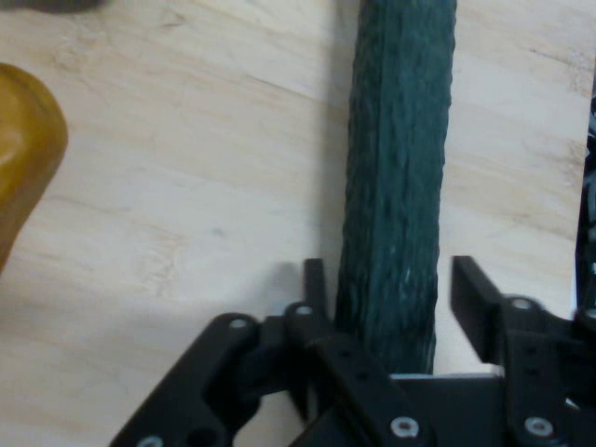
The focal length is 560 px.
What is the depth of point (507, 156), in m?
0.244
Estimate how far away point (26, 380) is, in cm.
17.7
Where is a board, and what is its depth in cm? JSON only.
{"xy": [186, 186], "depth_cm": 20.7}
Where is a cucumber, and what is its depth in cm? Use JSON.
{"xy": [401, 141], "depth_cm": 18.2}
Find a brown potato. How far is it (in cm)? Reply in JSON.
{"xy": [23, 158], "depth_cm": 15.8}
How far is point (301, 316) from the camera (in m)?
0.146
